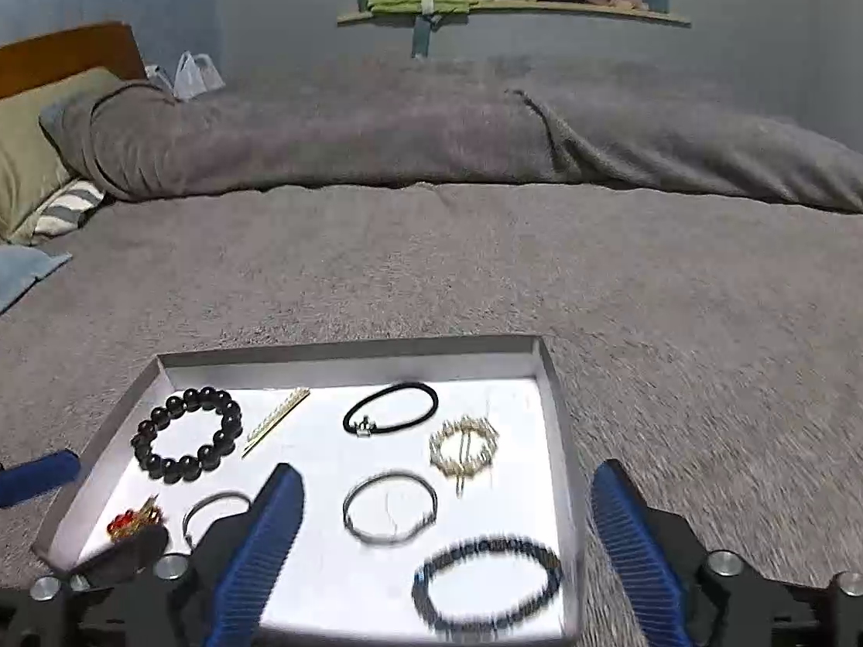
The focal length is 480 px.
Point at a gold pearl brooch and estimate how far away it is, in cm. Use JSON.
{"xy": [465, 447], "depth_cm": 27.3}
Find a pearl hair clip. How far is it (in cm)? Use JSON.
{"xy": [275, 419], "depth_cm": 30.7}
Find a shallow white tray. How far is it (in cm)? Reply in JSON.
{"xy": [562, 432], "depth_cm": 24.5}
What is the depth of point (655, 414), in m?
0.28
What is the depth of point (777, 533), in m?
0.19
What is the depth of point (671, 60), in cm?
174.2
